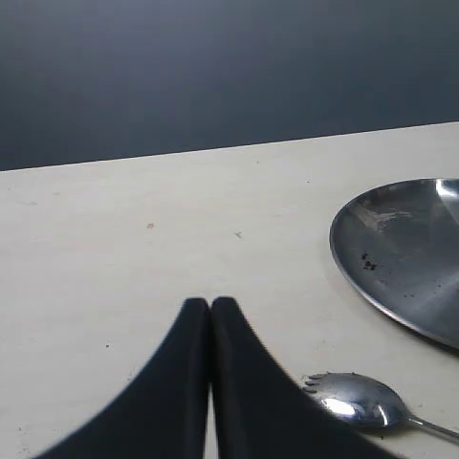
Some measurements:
Operator: Tell me whether the jaws would still fall short of the spoon at (361, 400) once pushed 30 centimetres along their axis. Return a boolean.
Robot: false
Operator: Looking down from my wrist, is the spoon at (361, 400) off to my left? Return a boolean.
Robot: false
Operator: Is the spoon at (361, 400) higher or lower than the gripper's aim point in the wrist camera, and by what distance, in centimetres?
Robot: 14.8 down
